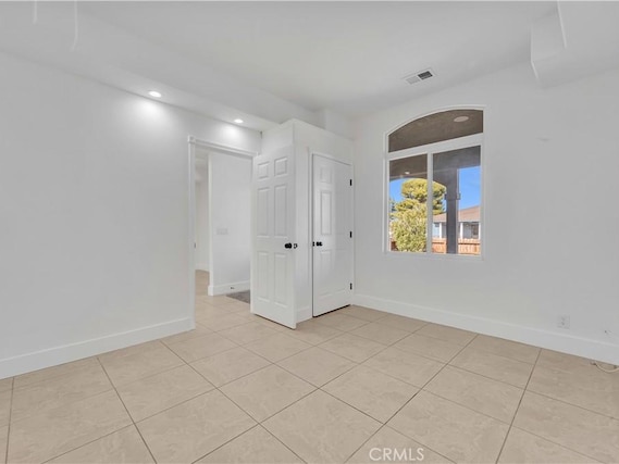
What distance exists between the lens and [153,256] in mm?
3031

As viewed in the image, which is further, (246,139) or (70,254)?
(246,139)

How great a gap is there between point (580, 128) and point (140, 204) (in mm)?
4323

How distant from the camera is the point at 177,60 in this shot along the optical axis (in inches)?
109

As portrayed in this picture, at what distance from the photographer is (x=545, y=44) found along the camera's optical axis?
2.40 meters

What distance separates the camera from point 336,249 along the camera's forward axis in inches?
164

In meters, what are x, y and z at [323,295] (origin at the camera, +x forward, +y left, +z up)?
(3.98, -0.19, -0.88)

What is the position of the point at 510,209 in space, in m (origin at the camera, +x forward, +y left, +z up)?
(3.07, -2.11, 0.24)

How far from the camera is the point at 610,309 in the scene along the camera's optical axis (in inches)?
103

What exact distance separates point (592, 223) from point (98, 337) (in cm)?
470

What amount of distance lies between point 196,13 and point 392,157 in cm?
282

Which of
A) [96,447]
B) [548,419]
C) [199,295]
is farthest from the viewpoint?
[199,295]

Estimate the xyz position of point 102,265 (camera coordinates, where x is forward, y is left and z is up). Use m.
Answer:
(2.69, 2.00, -0.33)

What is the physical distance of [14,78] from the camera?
89.1 inches

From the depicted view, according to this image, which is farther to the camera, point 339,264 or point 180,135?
point 339,264

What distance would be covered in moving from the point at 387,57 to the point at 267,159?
1.79m

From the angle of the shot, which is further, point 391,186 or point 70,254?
point 391,186

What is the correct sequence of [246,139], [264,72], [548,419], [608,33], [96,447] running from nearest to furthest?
[96,447]
[548,419]
[608,33]
[264,72]
[246,139]

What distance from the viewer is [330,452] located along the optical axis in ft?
4.97

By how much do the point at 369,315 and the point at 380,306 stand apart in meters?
0.31

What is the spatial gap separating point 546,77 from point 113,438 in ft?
14.2

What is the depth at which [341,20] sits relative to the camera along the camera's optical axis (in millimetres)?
2342

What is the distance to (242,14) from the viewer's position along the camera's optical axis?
2.28 m
